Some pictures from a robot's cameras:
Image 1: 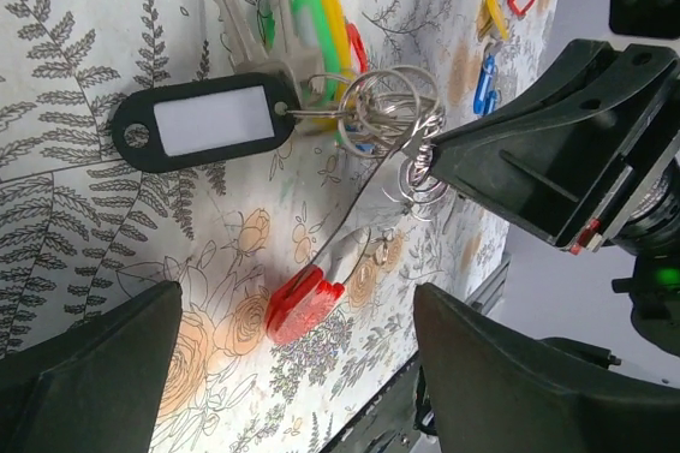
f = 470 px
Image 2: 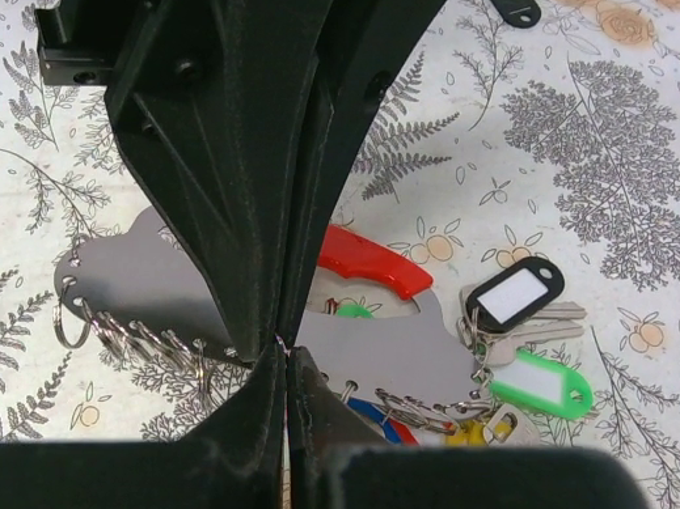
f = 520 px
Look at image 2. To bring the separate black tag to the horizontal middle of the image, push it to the left.
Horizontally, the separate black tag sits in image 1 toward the left.
